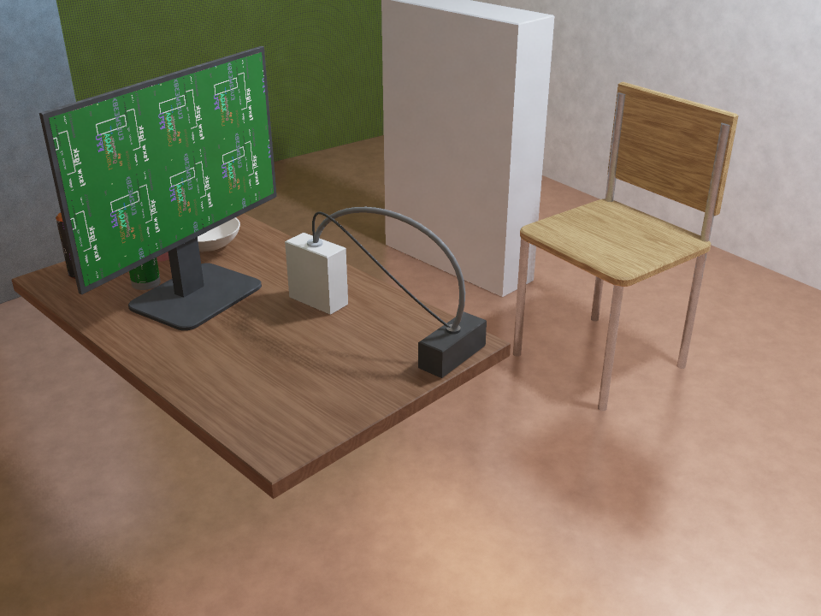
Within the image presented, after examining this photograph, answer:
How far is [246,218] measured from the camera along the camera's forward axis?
202.3 centimetres

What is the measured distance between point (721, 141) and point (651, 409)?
81.7 cm

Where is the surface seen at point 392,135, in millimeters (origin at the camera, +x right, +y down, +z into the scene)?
(-71, -670, 3368)

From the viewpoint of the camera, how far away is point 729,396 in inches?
106.47

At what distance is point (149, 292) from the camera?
169.5 cm

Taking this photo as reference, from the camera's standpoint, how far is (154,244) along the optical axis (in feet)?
5.116

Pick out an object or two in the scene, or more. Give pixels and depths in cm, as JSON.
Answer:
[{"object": "monitor", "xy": [164, 180], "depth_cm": 153.9}]

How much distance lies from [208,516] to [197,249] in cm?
88.0

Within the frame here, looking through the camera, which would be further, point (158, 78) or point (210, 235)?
point (210, 235)

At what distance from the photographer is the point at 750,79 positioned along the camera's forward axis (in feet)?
10.723

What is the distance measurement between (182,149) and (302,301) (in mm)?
358

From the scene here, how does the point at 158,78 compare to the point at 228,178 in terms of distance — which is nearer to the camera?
the point at 158,78

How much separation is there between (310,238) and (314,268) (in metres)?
0.068

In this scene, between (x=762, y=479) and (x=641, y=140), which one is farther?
(x=641, y=140)

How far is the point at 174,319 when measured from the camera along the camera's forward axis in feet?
5.263

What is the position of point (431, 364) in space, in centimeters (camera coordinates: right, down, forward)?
(3.5, 9.5, 145.5)

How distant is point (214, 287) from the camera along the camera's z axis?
171.3 centimetres

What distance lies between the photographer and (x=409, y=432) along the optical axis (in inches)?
100.42
